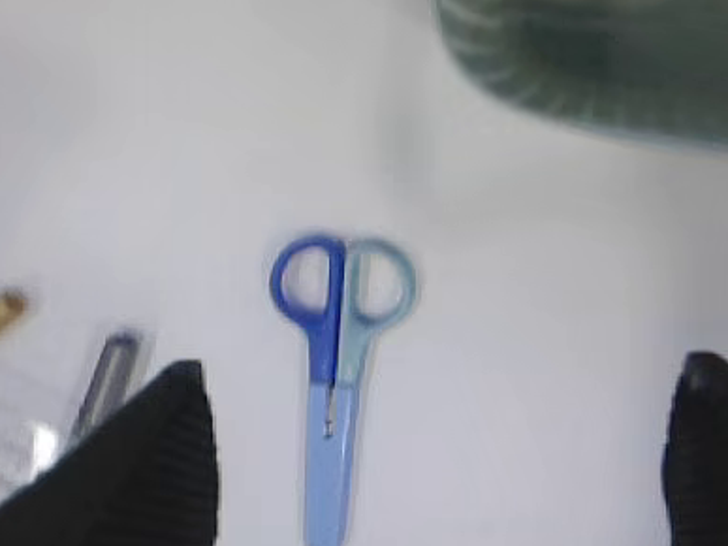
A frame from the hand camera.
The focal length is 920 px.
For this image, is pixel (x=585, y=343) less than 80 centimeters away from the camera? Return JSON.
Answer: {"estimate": true}
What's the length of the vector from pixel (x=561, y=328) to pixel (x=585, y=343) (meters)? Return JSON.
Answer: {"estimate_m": 0.010}
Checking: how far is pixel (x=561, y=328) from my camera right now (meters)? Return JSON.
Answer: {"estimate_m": 0.335}
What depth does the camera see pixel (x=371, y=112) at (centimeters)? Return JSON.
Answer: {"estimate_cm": 34.1}
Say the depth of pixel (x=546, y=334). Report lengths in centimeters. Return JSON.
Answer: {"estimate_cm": 33.7}
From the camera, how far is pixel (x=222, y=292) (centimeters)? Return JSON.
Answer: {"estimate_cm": 36.2}
